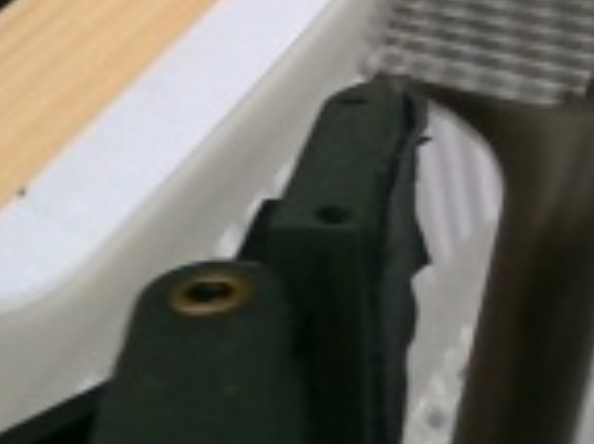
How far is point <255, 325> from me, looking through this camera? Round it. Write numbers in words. Seven centimetres
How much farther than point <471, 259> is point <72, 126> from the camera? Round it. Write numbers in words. Nine centimetres
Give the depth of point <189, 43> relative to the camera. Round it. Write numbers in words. Twenty-nine centimetres
